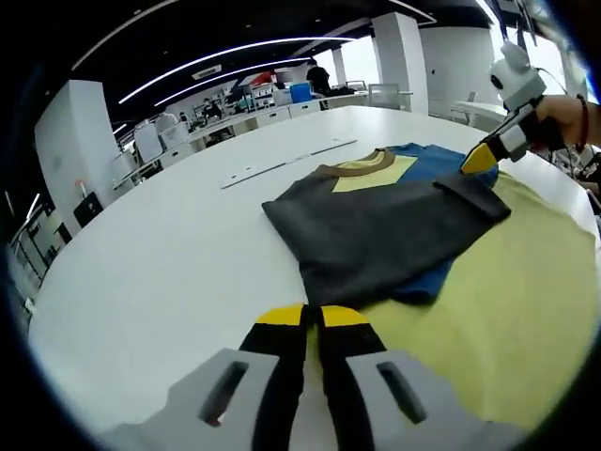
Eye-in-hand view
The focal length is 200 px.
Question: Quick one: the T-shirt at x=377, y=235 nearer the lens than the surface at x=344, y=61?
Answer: yes

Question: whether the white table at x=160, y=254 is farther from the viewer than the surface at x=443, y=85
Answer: no

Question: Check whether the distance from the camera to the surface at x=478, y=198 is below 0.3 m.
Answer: yes

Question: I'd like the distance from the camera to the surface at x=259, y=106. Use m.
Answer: Around 4.889 m.

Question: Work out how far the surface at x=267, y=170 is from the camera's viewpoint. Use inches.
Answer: Estimated at 13.5 in.

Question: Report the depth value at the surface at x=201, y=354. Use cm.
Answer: The camera is 10.1 cm from the surface at x=201, y=354.

